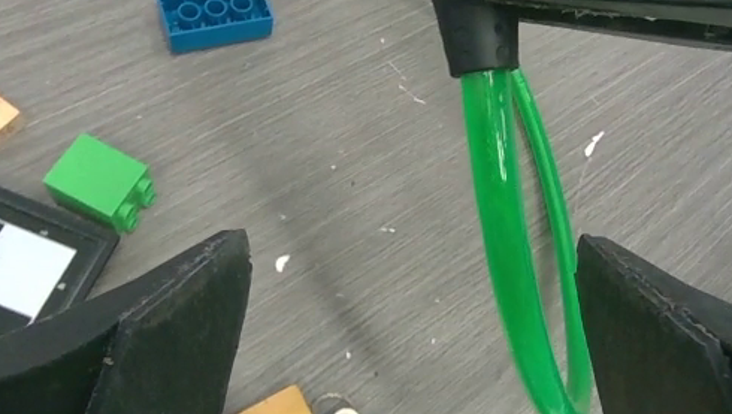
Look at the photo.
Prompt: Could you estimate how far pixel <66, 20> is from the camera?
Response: 39.9 cm from the camera.

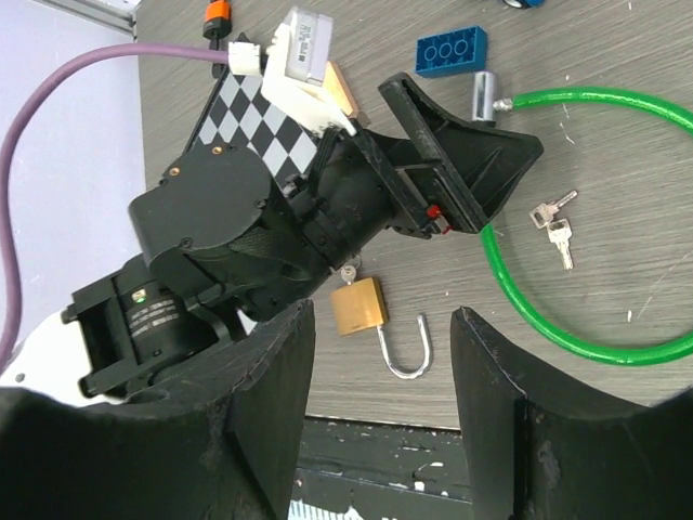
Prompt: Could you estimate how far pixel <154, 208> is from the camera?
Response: 22.0 cm from the camera.

